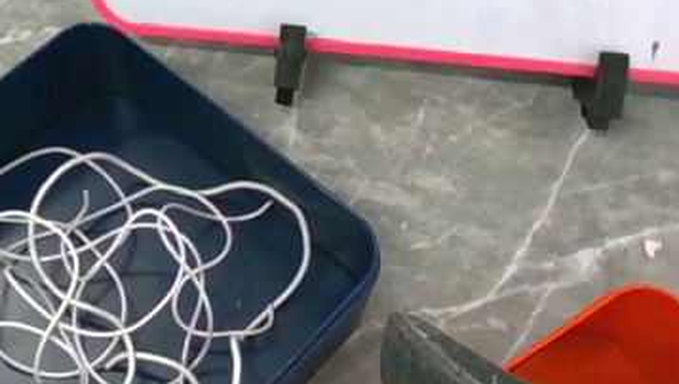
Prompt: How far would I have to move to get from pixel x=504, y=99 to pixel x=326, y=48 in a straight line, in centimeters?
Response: Looks like 9.8 cm.

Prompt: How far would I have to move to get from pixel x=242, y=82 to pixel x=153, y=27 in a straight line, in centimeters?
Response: Looks like 5.5 cm.

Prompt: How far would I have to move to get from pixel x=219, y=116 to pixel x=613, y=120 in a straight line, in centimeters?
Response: Looks like 20.8 cm.

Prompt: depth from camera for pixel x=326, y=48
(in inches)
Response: It's 16.6 in away.

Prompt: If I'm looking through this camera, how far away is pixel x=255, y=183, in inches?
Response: Around 15.3 in.

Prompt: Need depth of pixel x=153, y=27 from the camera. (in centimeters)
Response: I'd say 42.0 cm.

